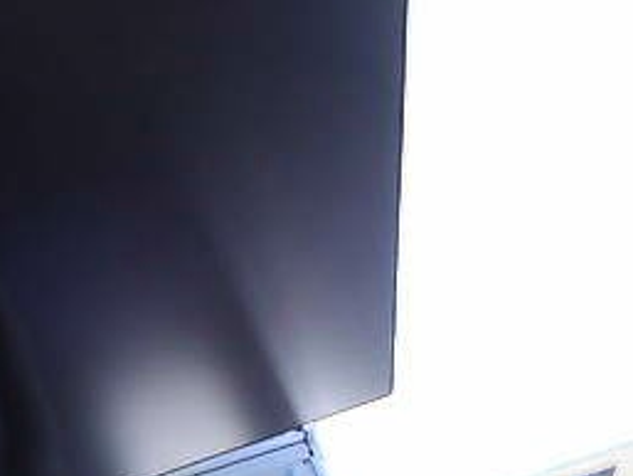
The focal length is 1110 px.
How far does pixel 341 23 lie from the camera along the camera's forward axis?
55.5 cm

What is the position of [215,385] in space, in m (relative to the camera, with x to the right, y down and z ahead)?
(-0.066, 0.098, 0.735)

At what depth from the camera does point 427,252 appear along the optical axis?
0.92m

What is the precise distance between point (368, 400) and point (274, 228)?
211 millimetres

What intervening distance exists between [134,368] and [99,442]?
0.07 metres

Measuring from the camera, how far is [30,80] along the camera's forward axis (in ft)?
1.66

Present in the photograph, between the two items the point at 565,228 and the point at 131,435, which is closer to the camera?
the point at 131,435

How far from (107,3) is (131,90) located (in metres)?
0.05

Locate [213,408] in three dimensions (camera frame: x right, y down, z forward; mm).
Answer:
(-69, 115, 752)

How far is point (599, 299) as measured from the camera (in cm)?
102.9

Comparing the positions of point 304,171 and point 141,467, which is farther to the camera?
point 141,467

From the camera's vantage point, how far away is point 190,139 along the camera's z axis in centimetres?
57.3

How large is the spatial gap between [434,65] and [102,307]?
29.5cm

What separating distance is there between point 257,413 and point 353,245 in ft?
0.53

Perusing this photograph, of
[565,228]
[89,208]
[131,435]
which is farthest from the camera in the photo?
[565,228]

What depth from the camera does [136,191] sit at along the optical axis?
585 millimetres

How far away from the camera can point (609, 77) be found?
0.85m

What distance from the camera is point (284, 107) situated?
581 millimetres

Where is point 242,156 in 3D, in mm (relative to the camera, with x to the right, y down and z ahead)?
(-39, -43, 596)

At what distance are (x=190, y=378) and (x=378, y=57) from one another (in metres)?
0.26

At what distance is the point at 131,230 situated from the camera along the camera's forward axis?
1.985ft

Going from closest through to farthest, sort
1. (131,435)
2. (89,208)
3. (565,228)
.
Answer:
(89,208)
(131,435)
(565,228)
